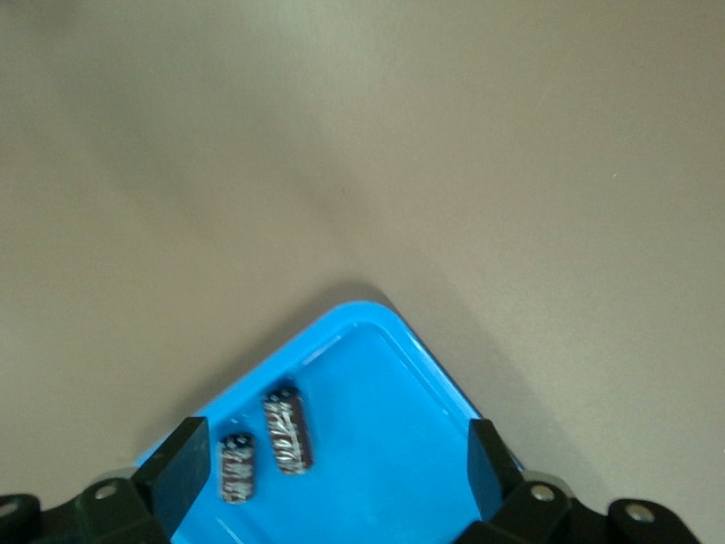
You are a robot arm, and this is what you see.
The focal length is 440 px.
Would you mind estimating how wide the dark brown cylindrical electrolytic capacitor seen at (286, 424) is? Around 2.7 centimetres.
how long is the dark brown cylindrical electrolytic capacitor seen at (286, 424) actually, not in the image Around 6.6 centimetres.
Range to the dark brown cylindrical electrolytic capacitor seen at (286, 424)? Around 33.1 centimetres.
